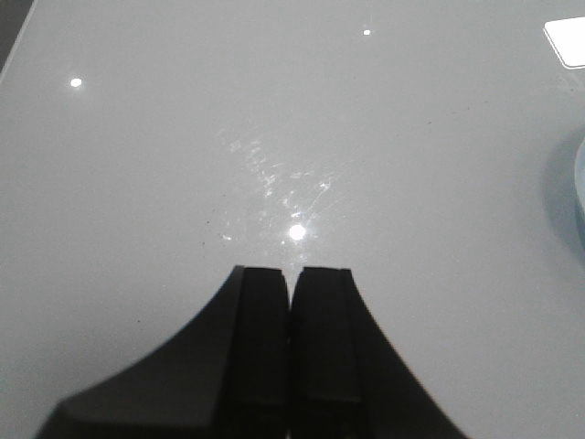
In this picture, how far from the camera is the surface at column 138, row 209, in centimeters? 39.6cm from the camera.
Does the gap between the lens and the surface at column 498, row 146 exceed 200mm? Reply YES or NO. YES
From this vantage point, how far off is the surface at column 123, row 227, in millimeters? Close to 388mm.
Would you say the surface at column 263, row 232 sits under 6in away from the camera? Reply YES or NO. NO
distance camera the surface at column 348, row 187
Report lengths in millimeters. It's about 381mm away.
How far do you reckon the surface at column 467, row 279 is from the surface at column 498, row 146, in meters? Just about 0.130m.
